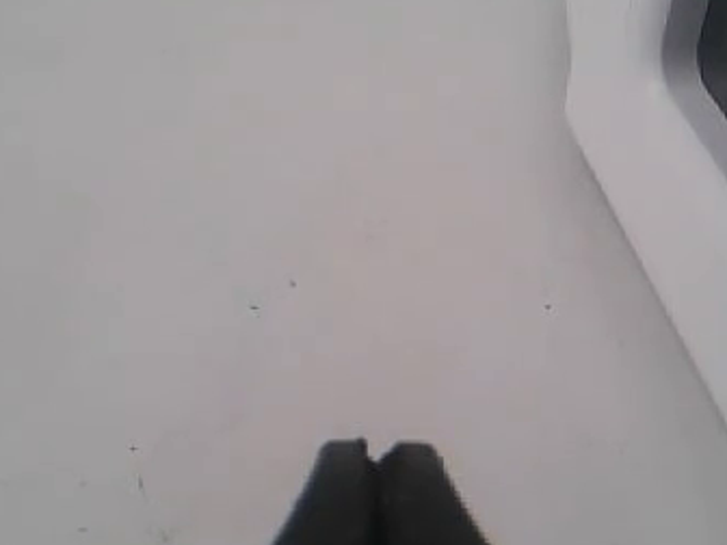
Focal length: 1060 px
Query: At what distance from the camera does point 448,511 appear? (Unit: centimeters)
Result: roughly 9.7 centimeters
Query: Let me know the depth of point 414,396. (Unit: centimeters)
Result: roughly 29.8 centimeters
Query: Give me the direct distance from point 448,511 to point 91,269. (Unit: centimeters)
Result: roughly 25.2 centimeters
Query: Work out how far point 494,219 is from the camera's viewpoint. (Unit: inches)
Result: roughly 14.0 inches
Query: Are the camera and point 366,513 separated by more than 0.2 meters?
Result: nope
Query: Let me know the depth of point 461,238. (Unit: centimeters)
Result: roughly 34.9 centimeters
